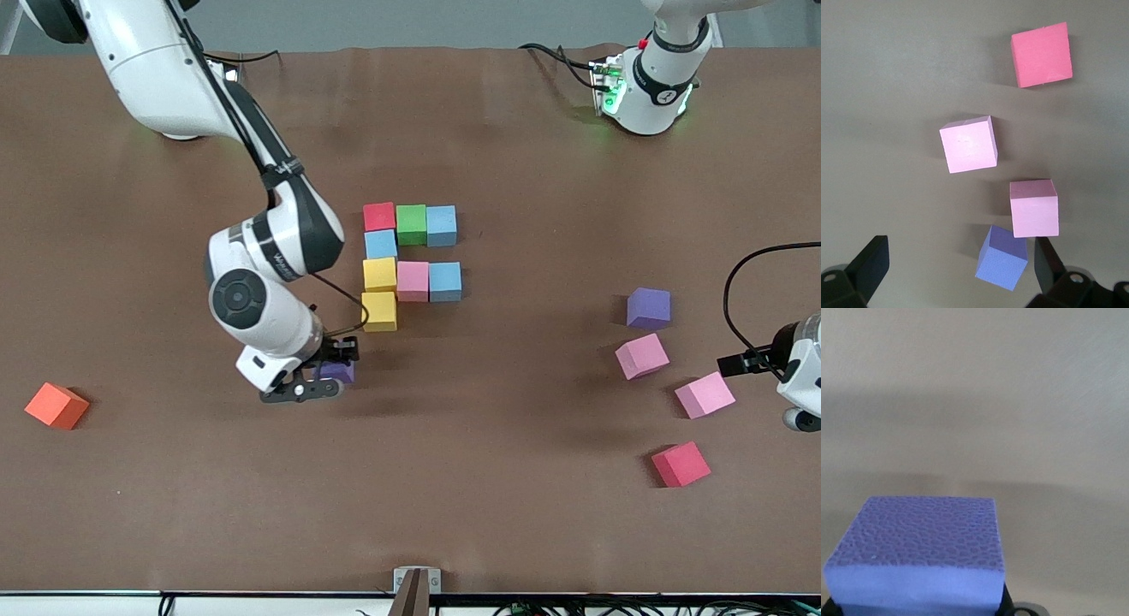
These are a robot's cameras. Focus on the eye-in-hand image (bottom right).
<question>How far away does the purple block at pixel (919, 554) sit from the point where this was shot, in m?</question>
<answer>About 0.118 m.</answer>
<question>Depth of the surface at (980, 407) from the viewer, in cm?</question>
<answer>About 23.2 cm.</answer>
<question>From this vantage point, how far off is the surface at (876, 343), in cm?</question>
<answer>About 22.9 cm.</answer>
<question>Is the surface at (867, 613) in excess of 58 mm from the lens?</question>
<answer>Yes.</answer>
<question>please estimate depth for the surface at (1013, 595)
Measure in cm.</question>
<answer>About 25.3 cm.</answer>
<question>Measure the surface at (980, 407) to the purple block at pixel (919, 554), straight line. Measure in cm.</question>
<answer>About 13.3 cm.</answer>
